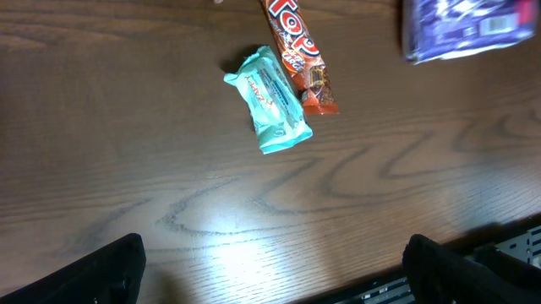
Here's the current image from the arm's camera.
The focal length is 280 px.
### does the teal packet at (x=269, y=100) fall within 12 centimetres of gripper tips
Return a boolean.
False

